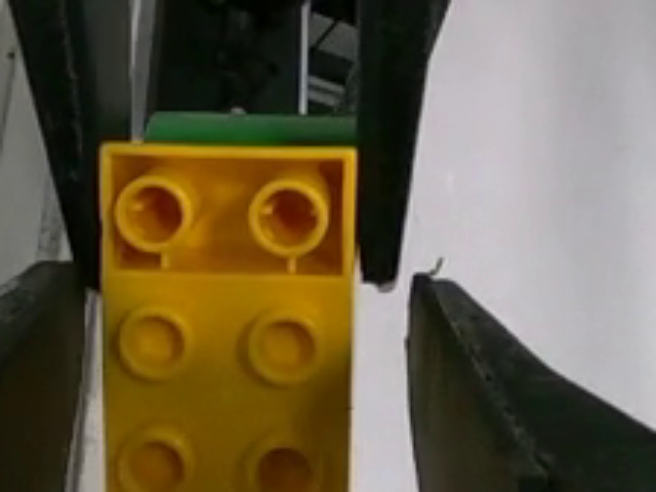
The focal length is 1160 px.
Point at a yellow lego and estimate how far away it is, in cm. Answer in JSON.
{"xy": [229, 244], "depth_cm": 14.2}
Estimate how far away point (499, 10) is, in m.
0.628
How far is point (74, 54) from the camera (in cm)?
13.5
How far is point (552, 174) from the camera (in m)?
0.600
